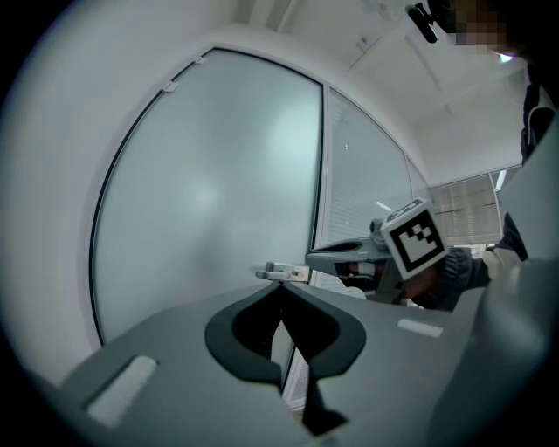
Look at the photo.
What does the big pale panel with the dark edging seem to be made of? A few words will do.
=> Frosted glass, by the look of it
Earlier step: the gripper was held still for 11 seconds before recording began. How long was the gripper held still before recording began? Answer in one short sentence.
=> It was held still for 11 seconds.
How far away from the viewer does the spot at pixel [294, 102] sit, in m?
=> 0.567
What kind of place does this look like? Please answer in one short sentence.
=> It looks like an indoor room with white walls and large frosted panels.
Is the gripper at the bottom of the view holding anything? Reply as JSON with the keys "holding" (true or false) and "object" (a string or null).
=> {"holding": false, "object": null}
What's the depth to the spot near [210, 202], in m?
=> 0.408
